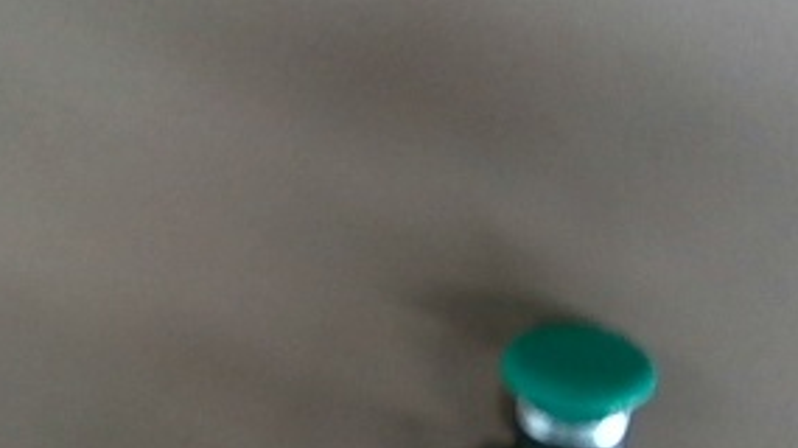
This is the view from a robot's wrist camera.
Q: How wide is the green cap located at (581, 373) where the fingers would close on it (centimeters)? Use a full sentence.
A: A gripper closing on the green cap located at (581, 373) needs an opening of about 3.8 cm.
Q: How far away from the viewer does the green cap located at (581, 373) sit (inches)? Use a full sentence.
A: From where the picture was taken, the green cap located at (581, 373) is about 10.5 in away.
